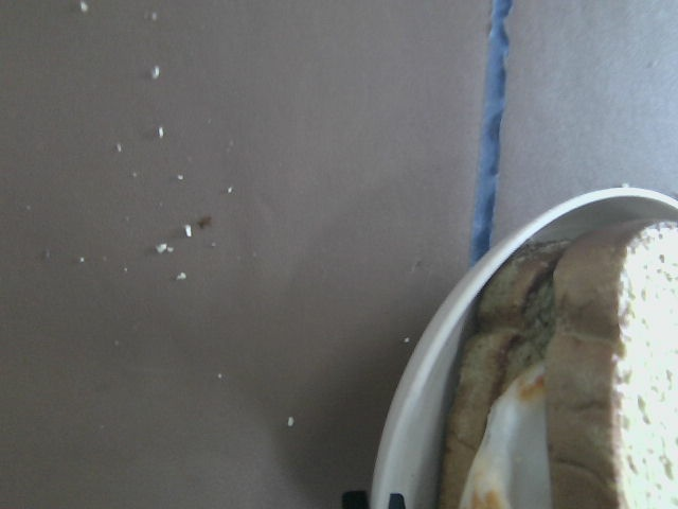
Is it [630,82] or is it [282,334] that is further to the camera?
[630,82]

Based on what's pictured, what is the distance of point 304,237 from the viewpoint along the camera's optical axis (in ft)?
0.66

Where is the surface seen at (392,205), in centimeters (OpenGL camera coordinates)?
(2.3, 2.2, -21.2)

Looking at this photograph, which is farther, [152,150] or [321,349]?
[321,349]

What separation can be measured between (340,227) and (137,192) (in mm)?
79

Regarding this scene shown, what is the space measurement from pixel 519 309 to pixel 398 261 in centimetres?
6.4

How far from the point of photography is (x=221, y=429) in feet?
0.63

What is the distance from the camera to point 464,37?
219mm

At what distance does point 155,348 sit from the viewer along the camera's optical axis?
183mm

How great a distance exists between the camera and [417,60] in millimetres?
212

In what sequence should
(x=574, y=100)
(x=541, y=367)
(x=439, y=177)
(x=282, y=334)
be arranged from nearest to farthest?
(x=541, y=367)
(x=282, y=334)
(x=439, y=177)
(x=574, y=100)

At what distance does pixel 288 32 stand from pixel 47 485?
0.621 feet

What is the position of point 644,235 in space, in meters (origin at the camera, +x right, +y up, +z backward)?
(0.092, 0.006, -0.148)

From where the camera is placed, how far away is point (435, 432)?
0.17 metres

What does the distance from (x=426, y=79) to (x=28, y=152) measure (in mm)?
157

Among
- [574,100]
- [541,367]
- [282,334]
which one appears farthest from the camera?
[574,100]

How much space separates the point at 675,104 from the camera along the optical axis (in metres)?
0.27

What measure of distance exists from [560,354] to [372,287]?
0.276 feet

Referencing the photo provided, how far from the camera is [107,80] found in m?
0.17

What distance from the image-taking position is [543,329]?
0.16m

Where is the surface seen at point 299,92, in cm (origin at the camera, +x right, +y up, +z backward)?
(-1.6, 6.5, -19.5)

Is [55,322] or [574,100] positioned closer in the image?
[55,322]

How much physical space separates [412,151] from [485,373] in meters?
0.10
